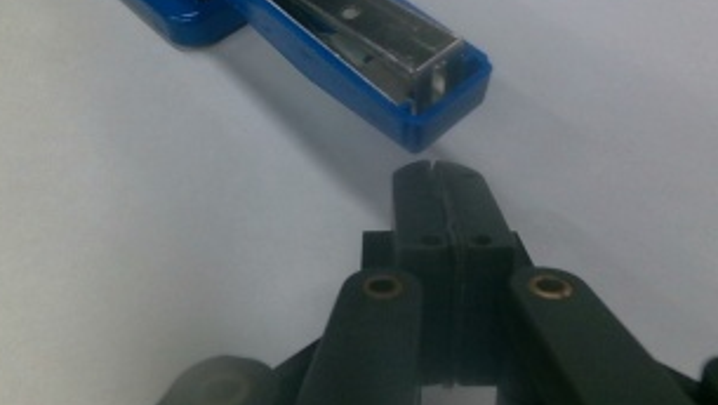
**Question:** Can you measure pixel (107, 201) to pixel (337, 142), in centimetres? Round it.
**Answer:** ~6 cm

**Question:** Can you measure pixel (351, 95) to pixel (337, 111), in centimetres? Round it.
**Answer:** ~3 cm

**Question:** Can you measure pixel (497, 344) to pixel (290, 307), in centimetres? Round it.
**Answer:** ~5 cm

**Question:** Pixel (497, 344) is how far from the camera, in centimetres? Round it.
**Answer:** ~8 cm

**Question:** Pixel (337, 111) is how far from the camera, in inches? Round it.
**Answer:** ~6 in

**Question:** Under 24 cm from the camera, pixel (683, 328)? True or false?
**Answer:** true

